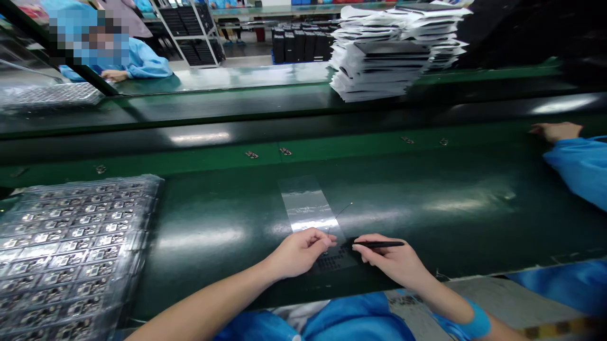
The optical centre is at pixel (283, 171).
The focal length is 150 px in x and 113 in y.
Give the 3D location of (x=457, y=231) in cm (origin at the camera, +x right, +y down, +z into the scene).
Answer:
(39.5, 18.1, 34.3)

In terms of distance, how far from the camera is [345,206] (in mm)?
371

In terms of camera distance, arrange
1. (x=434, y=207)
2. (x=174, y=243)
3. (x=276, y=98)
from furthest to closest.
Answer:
(x=276, y=98), (x=434, y=207), (x=174, y=243)

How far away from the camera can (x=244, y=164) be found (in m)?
0.457

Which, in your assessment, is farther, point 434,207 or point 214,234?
point 434,207

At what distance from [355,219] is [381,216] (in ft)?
0.210

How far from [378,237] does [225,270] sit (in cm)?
30.4

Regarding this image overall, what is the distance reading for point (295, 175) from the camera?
430 millimetres

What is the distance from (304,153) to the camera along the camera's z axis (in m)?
0.484

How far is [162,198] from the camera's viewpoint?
1.292 ft

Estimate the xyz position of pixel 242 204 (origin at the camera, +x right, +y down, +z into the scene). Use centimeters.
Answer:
(-10.6, 10.9, 38.3)

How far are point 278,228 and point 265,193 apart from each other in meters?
0.116

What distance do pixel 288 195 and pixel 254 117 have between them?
0.482 m

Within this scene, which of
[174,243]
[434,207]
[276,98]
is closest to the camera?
[174,243]

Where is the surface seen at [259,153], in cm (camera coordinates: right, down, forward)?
(-8.1, -8.0, 49.7)

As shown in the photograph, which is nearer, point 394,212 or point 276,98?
point 394,212

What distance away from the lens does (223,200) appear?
1.279 feet

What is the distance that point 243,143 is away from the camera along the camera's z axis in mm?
529

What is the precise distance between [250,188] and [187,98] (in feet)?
2.450

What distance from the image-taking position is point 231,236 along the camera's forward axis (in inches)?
13.12

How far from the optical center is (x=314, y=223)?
0.345m

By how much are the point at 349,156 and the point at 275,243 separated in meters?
0.378
